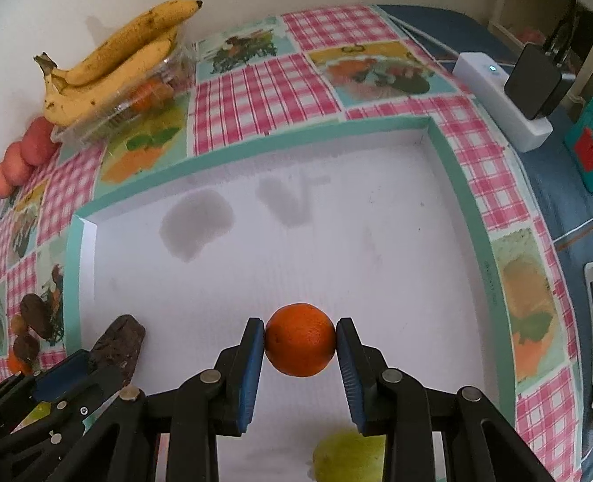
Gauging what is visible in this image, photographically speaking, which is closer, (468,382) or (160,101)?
(468,382)

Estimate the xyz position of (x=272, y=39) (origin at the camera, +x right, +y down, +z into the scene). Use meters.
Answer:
(-0.029, -0.246, 0.260)

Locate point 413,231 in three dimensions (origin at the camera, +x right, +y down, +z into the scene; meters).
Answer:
(0.074, -0.006, 0.159)

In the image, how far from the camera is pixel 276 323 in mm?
112

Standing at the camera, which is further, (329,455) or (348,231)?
(348,231)

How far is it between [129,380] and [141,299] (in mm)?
60

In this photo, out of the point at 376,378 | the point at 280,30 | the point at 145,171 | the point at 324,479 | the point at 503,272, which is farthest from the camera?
the point at 280,30

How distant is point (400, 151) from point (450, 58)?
18.3 centimetres

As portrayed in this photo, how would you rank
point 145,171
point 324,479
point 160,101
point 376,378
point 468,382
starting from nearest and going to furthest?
point 376,378, point 324,479, point 468,382, point 145,171, point 160,101

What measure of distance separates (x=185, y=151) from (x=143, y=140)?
6.9 cm

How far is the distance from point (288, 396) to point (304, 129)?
16.1cm

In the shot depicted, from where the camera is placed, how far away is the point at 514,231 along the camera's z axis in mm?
152

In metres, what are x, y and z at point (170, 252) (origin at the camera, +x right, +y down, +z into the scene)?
(-0.089, 0.007, 0.177)

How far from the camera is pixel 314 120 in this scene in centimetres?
19.3

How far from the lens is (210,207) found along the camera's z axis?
183mm

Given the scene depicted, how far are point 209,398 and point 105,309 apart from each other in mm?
168

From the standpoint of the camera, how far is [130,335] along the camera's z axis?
0.147 meters

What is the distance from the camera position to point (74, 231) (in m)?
0.170

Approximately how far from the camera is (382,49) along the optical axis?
231 mm

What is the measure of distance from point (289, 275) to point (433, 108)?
0.178 meters

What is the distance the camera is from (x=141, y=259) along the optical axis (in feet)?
0.588

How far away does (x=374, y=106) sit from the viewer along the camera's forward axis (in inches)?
7.49

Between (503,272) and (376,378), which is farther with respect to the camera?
(503,272)
